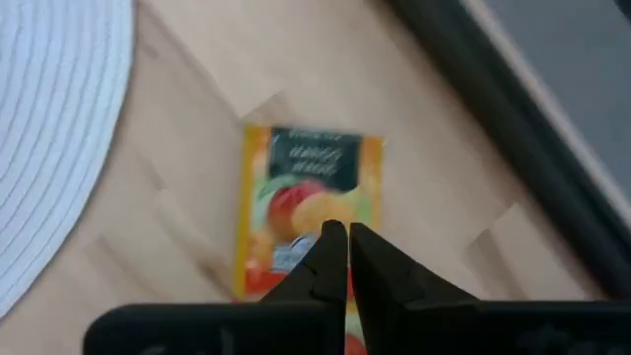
The range from the camera to point <291, 47> is 15.1 cm.
The range from the camera to point <90, 107> is 13.6 cm.
A string stretched from point <158, 116> to point <47, 301> would measure 8.8 cm.
Point <158, 116> has a depth from the camera of 14.1 cm.
Point <47, 301> is at a depth of 13.0 cm.
